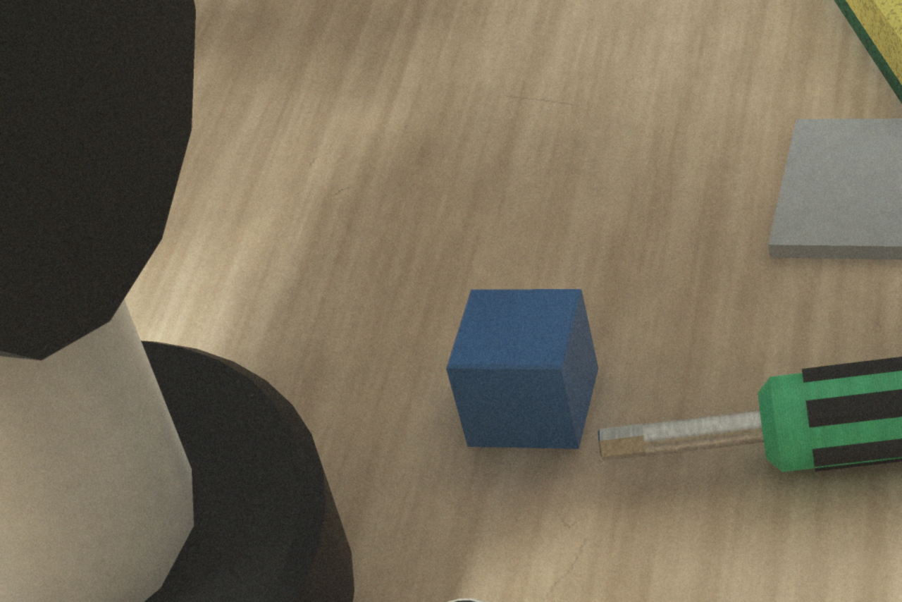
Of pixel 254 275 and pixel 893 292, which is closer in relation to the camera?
pixel 893 292

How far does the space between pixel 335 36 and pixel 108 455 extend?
0.254 meters

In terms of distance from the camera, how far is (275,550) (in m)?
0.444

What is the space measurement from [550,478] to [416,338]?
63 mm

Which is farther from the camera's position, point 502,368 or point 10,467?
point 502,368

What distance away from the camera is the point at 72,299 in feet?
1.223

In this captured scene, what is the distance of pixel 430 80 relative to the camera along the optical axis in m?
0.620

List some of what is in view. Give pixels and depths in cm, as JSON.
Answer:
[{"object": "block", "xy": [523, 368], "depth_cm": 48.3}]

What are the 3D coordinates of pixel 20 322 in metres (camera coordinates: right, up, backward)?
(-0.071, -0.004, -0.358)

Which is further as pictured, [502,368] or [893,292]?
[893,292]

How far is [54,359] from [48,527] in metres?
0.035

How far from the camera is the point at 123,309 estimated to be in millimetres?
432

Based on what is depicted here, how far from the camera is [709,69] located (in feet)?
1.960

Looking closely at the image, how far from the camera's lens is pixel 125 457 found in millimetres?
426

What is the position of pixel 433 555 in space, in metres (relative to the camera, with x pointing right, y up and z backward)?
(-0.004, -0.056, -0.482)

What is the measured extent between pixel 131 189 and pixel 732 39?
0.262 meters

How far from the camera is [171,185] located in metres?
0.401

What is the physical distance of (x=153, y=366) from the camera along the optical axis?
0.495 m
